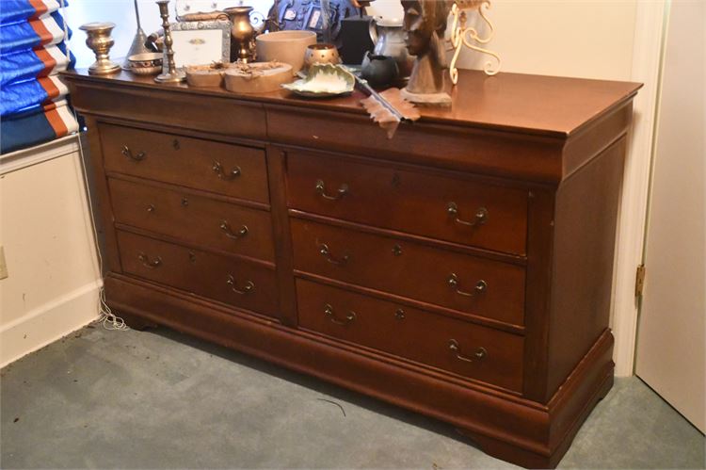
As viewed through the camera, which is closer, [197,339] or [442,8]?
[442,8]

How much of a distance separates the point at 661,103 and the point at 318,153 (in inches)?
36.3

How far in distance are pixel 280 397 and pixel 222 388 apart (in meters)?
0.19

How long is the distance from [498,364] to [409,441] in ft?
1.14

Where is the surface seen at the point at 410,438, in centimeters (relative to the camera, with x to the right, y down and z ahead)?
(16, 55, 207)

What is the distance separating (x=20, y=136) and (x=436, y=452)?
5.27 ft

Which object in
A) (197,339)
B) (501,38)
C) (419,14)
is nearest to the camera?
(419,14)

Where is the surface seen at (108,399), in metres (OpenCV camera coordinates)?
(-0.74, 0.50, 2.32)

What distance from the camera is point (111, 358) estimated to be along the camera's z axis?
8.33 feet

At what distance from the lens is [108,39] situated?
241cm

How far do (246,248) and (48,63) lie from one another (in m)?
0.90

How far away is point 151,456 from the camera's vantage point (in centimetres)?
205

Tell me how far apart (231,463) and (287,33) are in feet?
4.20

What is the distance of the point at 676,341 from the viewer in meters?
2.13

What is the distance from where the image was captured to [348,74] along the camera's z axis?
6.63ft

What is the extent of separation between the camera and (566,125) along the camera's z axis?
1.63 metres

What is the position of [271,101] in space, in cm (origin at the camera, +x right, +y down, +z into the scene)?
(-22, -36, 203)

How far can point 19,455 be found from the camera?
6.86 feet

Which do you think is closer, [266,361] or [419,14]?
[419,14]

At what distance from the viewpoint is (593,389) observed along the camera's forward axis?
2137 mm

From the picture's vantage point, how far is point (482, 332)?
1916 millimetres

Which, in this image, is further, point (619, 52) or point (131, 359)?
point (131, 359)

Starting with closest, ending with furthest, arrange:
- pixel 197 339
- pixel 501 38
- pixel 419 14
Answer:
pixel 419 14 → pixel 501 38 → pixel 197 339
